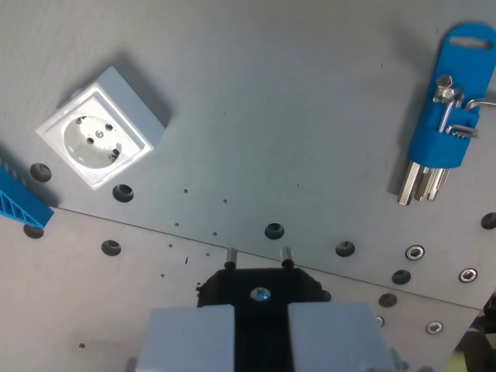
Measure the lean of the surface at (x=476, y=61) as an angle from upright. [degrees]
81°
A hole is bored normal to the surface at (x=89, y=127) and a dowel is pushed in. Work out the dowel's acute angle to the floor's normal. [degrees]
17°
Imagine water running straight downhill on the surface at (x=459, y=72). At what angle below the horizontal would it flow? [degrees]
9°
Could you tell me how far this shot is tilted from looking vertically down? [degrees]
27°
